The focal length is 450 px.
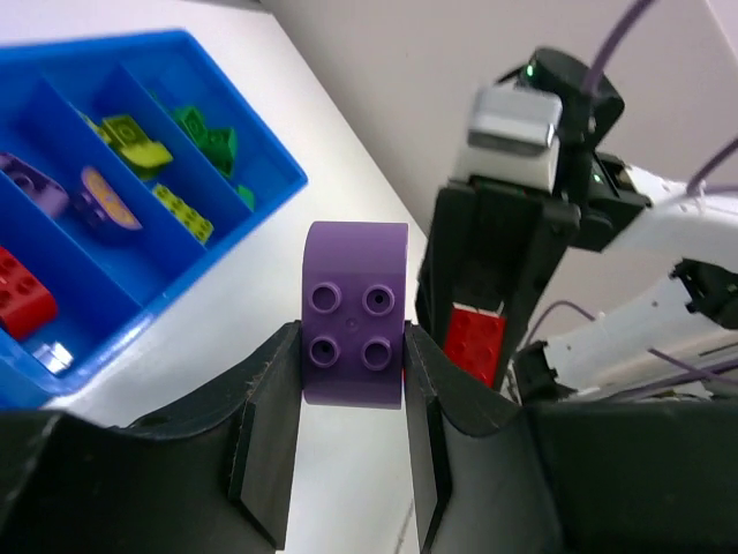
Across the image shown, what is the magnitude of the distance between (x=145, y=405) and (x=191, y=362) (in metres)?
0.055

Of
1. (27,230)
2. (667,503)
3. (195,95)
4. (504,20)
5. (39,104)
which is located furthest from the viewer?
(504,20)

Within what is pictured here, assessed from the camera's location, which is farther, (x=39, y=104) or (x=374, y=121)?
(x=374, y=121)

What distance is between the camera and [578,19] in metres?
0.717

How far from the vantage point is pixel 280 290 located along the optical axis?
1.696ft

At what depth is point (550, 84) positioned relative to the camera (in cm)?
28.0

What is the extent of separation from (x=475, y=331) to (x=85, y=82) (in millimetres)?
387

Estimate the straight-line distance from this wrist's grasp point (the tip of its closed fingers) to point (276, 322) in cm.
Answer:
35.4

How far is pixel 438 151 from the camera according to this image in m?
0.880

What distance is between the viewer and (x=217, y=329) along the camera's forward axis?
42.7 centimetres

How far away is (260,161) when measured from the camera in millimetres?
507

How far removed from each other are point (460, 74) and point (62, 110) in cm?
65.6

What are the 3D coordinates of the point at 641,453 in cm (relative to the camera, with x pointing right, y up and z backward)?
(1.9, -1.2, -3.1)

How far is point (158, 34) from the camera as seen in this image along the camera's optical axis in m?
0.422

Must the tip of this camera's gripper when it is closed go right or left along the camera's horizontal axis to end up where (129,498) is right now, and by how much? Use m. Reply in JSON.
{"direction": "left", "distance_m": 0.019}

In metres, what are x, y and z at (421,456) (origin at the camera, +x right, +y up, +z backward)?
(0.010, -0.037, -0.093)

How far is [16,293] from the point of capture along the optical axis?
0.275m

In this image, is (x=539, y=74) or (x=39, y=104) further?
(x=39, y=104)

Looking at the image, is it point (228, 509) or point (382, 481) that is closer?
point (228, 509)

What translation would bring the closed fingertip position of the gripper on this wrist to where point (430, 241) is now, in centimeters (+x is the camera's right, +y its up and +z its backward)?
(4.2, 4.0, -13.0)

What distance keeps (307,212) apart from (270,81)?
24.8cm

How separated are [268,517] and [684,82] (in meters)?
0.865

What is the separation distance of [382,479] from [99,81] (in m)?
0.486

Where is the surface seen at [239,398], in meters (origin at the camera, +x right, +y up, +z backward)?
(-0.025, -0.023, -0.084)

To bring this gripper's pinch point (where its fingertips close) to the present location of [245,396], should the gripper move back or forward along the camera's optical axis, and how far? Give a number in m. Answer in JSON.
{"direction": "back", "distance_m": 0.063}

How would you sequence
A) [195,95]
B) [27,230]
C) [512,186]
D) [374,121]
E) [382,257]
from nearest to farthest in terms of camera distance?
[382,257] < [512,186] < [27,230] < [195,95] < [374,121]

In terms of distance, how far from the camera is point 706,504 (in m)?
0.029
